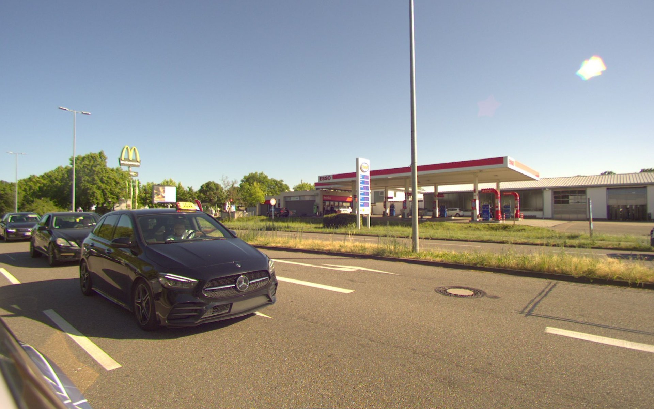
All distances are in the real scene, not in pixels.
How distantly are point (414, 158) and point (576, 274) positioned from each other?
4644mm

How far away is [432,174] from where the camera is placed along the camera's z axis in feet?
116

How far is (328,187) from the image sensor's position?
5338cm

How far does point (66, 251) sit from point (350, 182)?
3814 cm

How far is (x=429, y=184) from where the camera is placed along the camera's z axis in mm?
48182

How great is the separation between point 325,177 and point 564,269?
126 feet

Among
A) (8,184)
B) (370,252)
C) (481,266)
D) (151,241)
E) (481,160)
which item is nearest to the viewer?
(151,241)

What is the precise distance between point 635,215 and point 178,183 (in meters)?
76.0

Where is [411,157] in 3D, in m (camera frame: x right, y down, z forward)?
(2.58, -1.27, 9.77)

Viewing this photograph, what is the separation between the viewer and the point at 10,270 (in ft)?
29.2

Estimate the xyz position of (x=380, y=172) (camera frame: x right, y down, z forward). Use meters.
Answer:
(6.87, -3.49, 39.42)

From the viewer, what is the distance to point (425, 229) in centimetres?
2864

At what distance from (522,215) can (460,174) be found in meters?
10.6

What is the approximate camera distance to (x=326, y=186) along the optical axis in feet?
176

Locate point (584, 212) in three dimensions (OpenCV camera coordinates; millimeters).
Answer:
(35408, 1147, 45784)

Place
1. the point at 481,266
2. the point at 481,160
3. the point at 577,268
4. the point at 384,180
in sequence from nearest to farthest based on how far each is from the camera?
the point at 577,268 → the point at 481,266 → the point at 481,160 → the point at 384,180

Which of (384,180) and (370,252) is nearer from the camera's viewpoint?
(370,252)

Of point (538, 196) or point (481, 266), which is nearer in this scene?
point (481, 266)

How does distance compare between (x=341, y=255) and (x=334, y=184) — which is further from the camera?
(x=334, y=184)

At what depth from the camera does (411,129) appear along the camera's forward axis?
987cm

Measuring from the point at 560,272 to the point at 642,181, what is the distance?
4952 centimetres

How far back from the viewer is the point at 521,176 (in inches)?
1534

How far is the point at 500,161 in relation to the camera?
3113 centimetres
